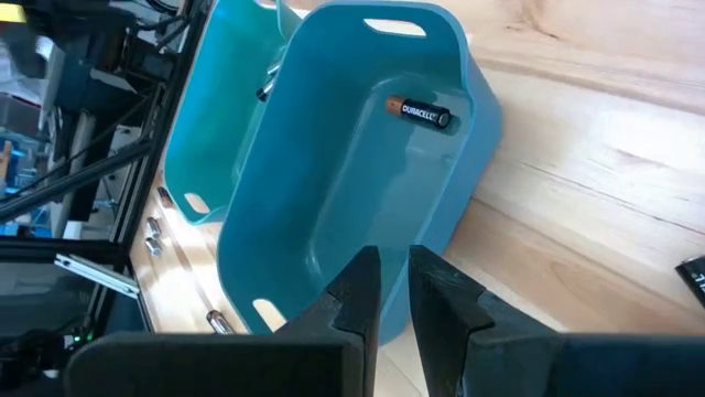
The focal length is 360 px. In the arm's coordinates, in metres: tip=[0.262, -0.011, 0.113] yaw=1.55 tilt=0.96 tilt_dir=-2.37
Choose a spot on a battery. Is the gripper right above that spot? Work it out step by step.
Battery: pixel (422, 111)
Spot straight below the gripper: (535, 276)
Gap right in the picture ~ -0.053 m
Gap up in the picture ~ 0.109 m
Picture right, in the arm's axes = (cos(yaw), sin(yaw)) = (cos(1.55), sin(1.55)) = (0.021, 1.000)
Picture up, in the arm's axes = (-sin(yaw), cos(yaw)) = (-1.000, 0.021)
Move = gap right * picture right + gap up * picture up = -0.053 * (0.021, 1.000) + 0.109 * (-1.000, 0.021) = (-0.110, -0.051) m
New position = tip + move = (0.262, -0.011) + (-0.110, -0.051) = (0.152, -0.062) m
Length of the move = sqrt((-0.110)**2 + (-0.051)**2) = 0.121 m
Lined up (within 0.02 m)? 0.121 >= 0.02, so no
